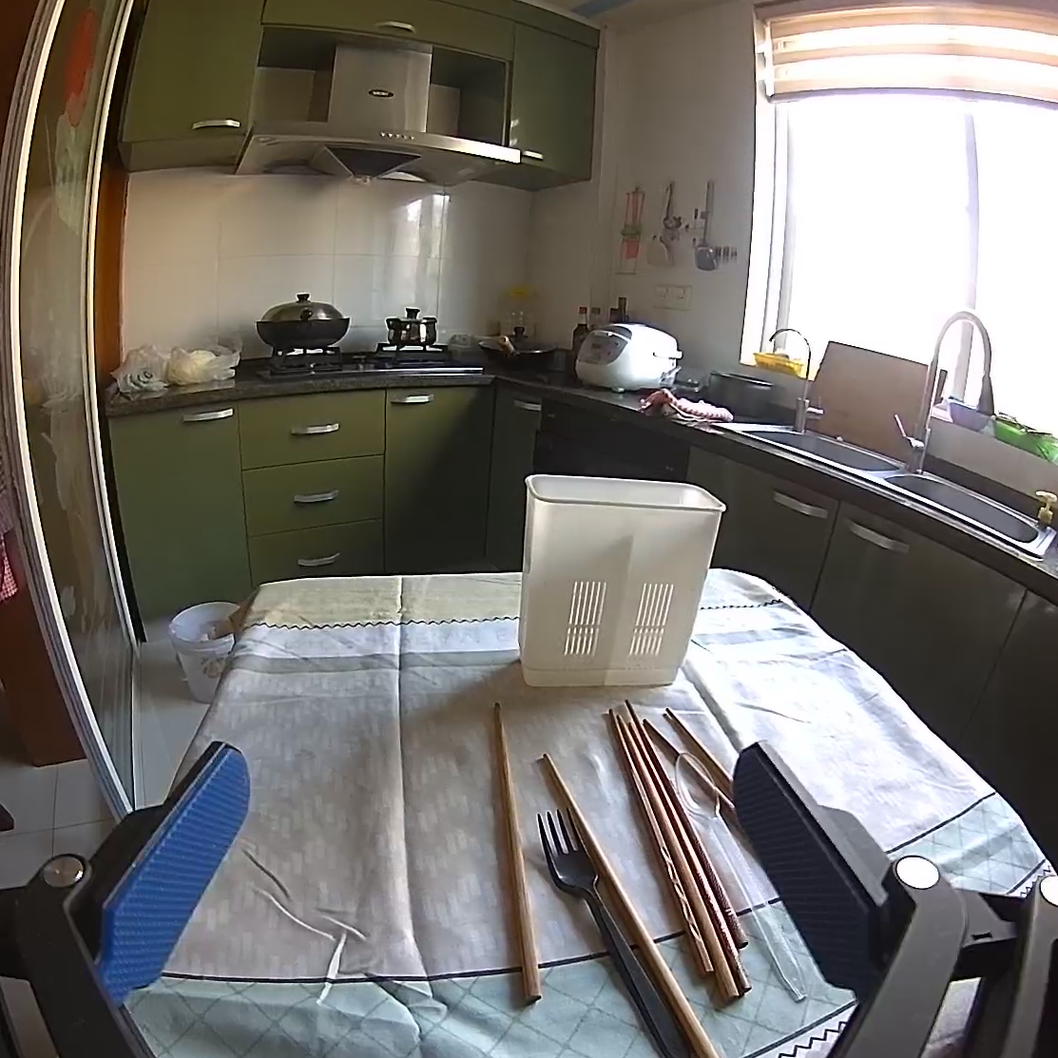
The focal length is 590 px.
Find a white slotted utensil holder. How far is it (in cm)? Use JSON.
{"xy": [620, 580], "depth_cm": 42.0}
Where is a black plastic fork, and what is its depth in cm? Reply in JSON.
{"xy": [608, 925], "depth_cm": 26.3}
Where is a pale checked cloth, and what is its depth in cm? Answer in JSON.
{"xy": [352, 792], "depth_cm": 34.8}
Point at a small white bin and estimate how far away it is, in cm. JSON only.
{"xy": [201, 649], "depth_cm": 140.3}
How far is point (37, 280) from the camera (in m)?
0.679
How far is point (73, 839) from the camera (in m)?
0.971
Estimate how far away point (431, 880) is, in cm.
29.1
